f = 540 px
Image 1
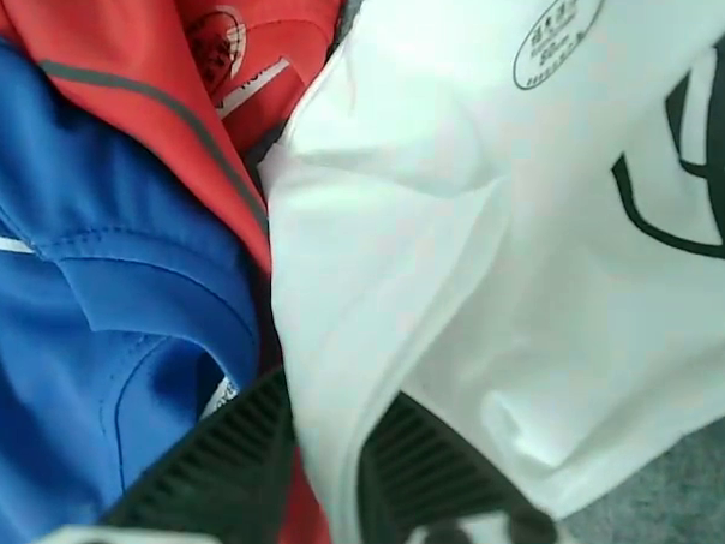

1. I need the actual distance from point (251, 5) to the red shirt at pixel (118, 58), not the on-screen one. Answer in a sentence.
The segment joining point (251, 5) and the red shirt at pixel (118, 58) has a length of 43mm.
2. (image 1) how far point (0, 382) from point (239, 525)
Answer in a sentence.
The segment joining point (0, 382) and point (239, 525) has a length of 103mm.
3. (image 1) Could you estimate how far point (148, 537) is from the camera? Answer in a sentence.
The z-distance from the camera to point (148, 537) is 73mm.
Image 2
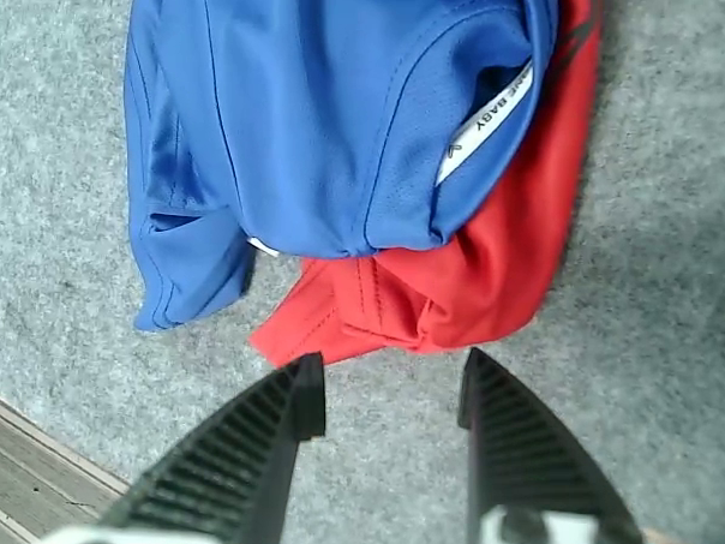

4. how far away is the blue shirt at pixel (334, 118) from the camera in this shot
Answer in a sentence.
The depth of the blue shirt at pixel (334, 118) is 170mm.
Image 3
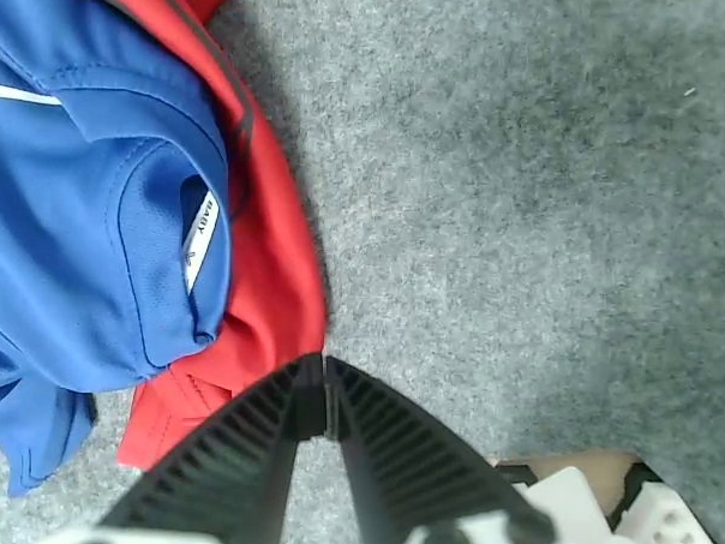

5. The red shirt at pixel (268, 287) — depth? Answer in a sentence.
The red shirt at pixel (268, 287) sits 206mm from the camera.
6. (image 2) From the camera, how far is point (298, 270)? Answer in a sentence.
Point (298, 270) appears at a camera distance of 233mm.
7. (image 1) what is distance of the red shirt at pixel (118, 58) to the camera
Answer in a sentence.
From where the picture was taken, the red shirt at pixel (118, 58) is about 138mm away.
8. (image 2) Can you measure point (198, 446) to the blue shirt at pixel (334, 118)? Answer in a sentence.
The estimated distance from the blue shirt at pixel (334, 118) to point (198, 446) is 110mm.
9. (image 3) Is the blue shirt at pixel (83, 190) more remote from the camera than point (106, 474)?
No
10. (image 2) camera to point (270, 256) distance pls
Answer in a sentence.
Relative to the camera, point (270, 256) sits at a depth of 237mm.
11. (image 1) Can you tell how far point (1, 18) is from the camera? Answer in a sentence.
The distance from the camera to point (1, 18) comes out to 151mm.
